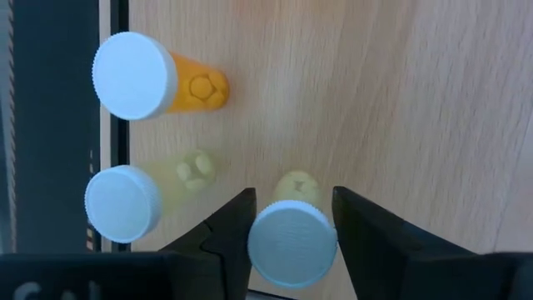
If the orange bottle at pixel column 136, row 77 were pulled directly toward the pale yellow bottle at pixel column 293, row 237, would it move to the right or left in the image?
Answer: right
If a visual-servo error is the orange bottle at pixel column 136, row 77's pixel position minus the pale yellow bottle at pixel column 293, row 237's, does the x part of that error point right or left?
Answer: left
